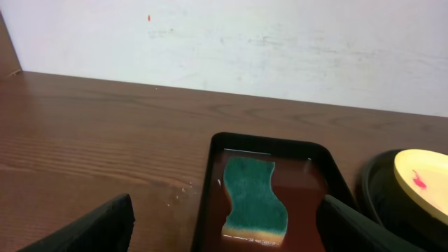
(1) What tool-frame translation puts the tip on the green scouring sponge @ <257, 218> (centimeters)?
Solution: 3.6 to the right, then 13.1 down, then 11.1 forward
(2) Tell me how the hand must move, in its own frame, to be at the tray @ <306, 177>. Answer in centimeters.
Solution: 12.8 to the right, then 15.7 down, then 21.5 forward
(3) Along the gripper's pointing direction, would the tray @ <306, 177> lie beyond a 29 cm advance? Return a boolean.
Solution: False
